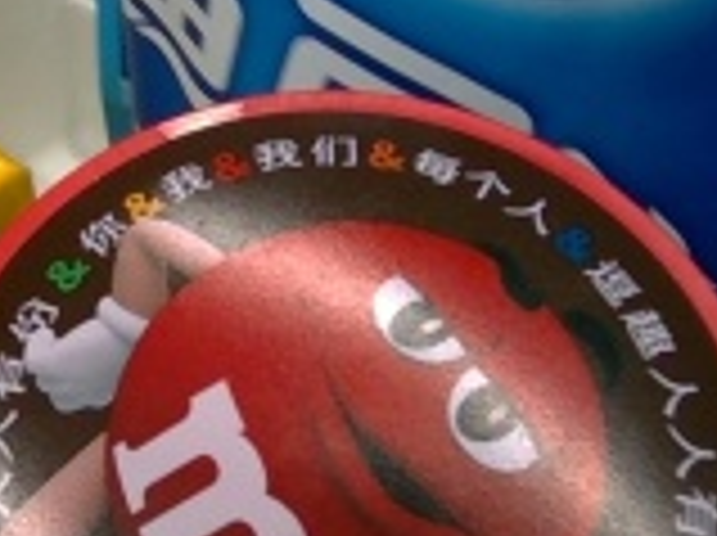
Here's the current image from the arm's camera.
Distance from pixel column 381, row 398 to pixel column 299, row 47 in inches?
Around 3.2 inches
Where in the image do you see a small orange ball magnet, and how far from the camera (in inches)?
Not in view
